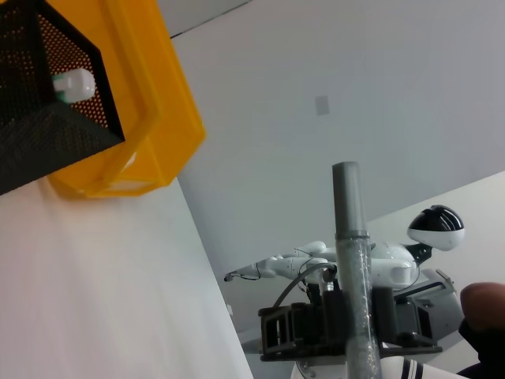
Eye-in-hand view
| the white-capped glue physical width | 2.0 cm |
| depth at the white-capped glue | 24.6 cm |
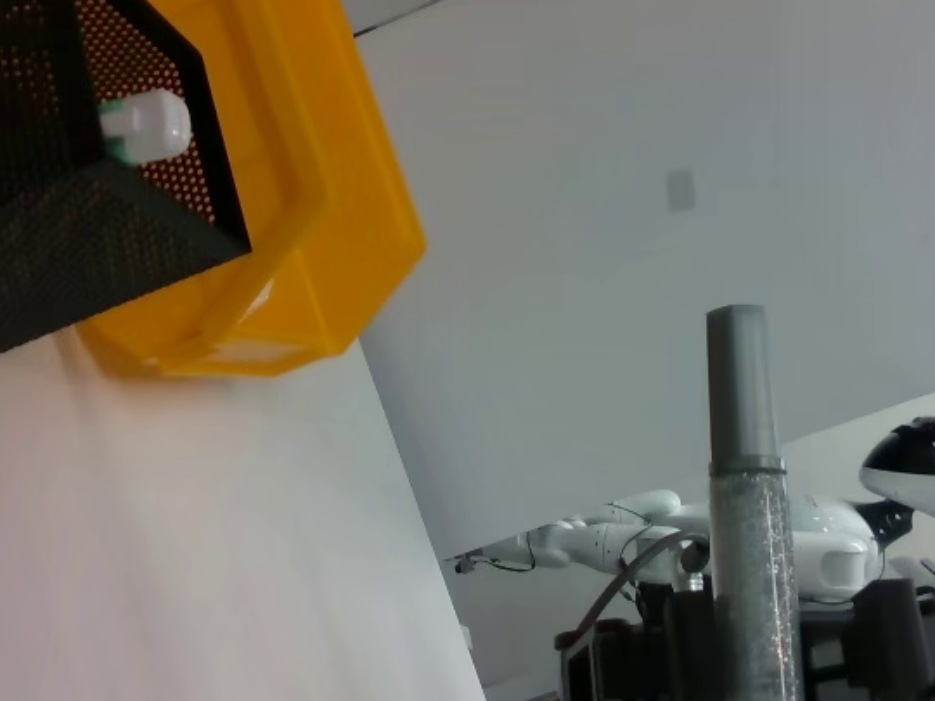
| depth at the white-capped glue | 24.7 cm |
